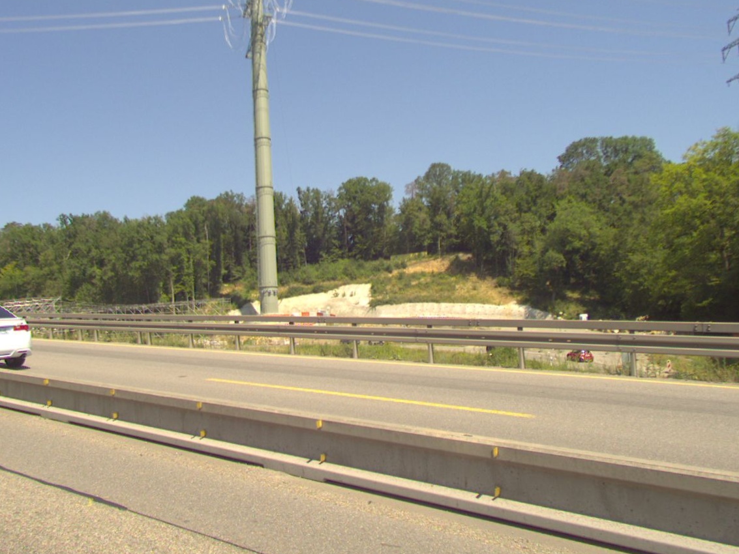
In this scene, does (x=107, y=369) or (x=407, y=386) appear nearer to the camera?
(x=407, y=386)

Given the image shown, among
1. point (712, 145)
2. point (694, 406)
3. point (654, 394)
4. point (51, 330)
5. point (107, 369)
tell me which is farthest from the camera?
point (712, 145)

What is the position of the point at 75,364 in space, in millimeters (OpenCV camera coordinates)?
(-6619, 1921, 13990)

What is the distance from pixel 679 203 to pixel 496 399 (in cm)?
8033

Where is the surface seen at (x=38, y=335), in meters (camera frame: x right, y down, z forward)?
(-6.35, 1.08, 11.86)

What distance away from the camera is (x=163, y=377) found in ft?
38.3

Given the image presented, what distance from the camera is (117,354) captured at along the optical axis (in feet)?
54.1

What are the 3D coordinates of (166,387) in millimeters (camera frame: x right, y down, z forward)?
(-3330, 1758, 10331)

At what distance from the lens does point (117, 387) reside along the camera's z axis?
33.7 feet

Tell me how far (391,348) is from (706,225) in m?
72.9

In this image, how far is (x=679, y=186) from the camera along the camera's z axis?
269ft

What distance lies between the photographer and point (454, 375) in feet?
37.8

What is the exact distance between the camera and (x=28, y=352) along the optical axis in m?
11.5

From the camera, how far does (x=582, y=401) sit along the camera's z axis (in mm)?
8742

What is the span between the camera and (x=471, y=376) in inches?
453

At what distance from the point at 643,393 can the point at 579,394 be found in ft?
2.84

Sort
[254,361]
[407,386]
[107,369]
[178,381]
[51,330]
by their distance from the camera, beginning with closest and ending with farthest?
1. [407,386]
2. [178,381]
3. [51,330]
4. [107,369]
5. [254,361]

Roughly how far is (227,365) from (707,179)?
265ft

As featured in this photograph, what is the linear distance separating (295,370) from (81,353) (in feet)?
24.8

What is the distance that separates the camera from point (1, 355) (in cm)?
1114

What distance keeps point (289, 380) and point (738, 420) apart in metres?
6.41

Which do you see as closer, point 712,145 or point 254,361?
point 254,361

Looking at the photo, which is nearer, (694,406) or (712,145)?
(694,406)
